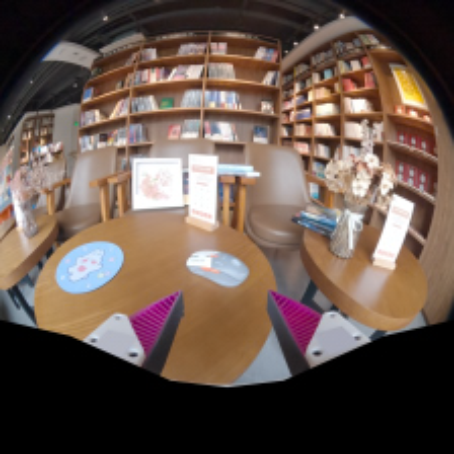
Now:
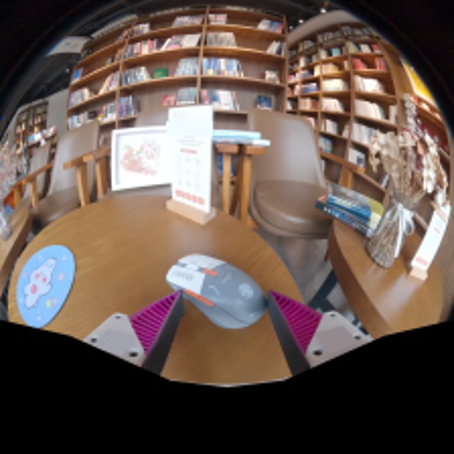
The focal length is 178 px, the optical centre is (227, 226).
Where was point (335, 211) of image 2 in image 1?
[305, 223]
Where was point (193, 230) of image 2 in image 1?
[204, 234]
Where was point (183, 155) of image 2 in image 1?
[198, 186]
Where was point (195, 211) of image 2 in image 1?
[205, 223]
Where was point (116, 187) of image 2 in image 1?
[136, 207]
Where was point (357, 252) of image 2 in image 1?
[320, 248]
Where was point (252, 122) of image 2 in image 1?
[247, 156]
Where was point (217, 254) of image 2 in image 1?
[220, 247]
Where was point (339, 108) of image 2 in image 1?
[330, 132]
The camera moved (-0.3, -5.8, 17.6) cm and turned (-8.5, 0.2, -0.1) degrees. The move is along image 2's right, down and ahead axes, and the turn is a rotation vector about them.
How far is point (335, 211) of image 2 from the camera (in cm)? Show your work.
Match in image 1: (305, 223)
Lens distortion: too large to triangulate
Depth ≈ 39.0 cm
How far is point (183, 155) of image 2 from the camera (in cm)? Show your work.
Match in image 1: (198, 186)
Lens distortion: too large to triangulate
Depth ≈ 30.5 cm
